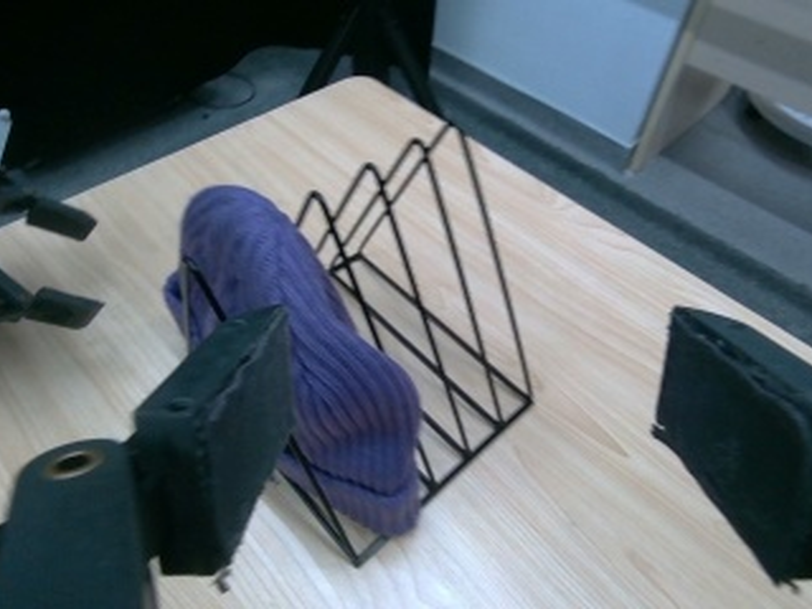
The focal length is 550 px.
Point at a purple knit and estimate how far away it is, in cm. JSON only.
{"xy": [252, 252], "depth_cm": 23.3}
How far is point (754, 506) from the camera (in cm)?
7.5
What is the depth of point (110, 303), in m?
0.422
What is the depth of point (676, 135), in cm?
160.4
